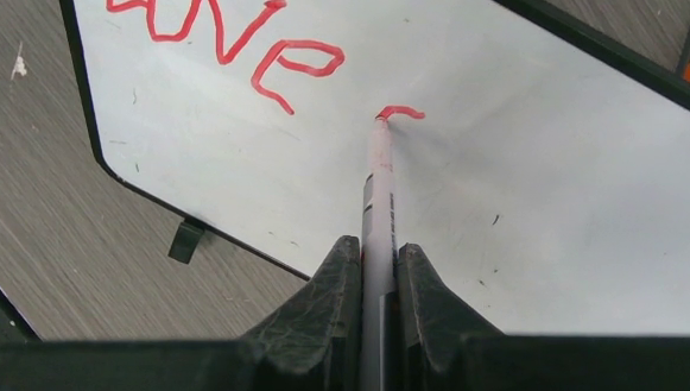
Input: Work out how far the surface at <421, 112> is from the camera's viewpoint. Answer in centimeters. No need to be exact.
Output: 17cm
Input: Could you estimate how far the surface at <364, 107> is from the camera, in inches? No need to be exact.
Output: 7in
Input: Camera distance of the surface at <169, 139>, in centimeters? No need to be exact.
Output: 24cm
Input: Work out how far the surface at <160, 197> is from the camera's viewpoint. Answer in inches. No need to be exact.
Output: 12in
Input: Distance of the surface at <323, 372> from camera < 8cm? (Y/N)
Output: Y
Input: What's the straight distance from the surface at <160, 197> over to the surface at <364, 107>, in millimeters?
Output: 159mm
